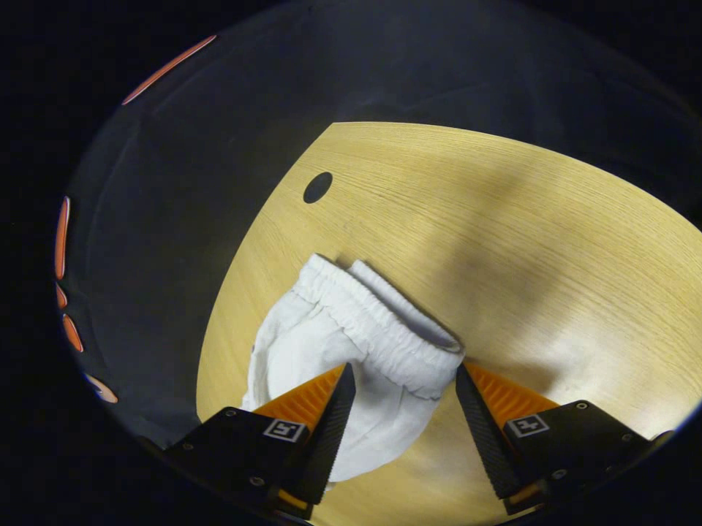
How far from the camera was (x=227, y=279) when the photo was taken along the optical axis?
427mm

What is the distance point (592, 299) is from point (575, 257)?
0.037 m

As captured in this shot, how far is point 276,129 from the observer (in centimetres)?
35.2

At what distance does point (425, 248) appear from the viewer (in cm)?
18.2

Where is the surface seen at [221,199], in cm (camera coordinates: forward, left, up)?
(36.1, 23.7, 12.6)

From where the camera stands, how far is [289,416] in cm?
8.0

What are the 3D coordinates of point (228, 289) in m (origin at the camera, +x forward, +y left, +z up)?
(0.406, 0.239, -0.055)

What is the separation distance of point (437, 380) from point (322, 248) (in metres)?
0.192

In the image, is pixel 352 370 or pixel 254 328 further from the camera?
pixel 254 328

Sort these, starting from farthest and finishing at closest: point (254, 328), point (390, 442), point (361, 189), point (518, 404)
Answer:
point (254, 328)
point (361, 189)
point (390, 442)
point (518, 404)

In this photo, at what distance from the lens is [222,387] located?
348mm

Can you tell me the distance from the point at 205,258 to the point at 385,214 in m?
0.361

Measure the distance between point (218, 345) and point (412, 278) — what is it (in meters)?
0.416

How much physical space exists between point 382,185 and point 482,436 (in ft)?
0.840

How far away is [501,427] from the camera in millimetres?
52

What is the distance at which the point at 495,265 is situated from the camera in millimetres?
142

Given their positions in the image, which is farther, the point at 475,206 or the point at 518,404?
the point at 475,206

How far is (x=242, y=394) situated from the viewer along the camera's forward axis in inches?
11.48

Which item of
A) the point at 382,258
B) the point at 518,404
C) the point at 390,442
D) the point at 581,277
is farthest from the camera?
the point at 382,258

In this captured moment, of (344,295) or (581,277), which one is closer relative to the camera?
(581,277)

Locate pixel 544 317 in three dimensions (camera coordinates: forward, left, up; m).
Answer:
(0.109, -0.122, -0.040)

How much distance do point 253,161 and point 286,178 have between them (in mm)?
77

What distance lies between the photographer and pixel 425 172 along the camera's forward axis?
212 mm
